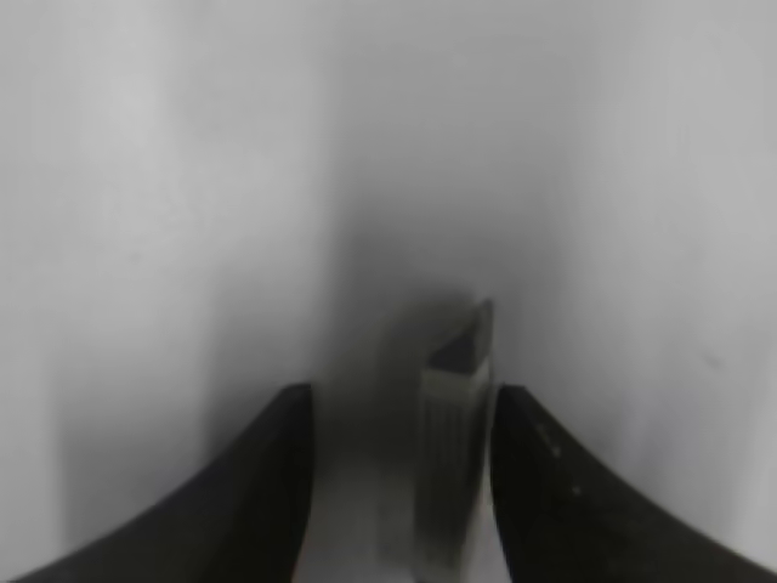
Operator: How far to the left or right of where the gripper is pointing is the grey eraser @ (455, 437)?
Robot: 1.0 cm to the right
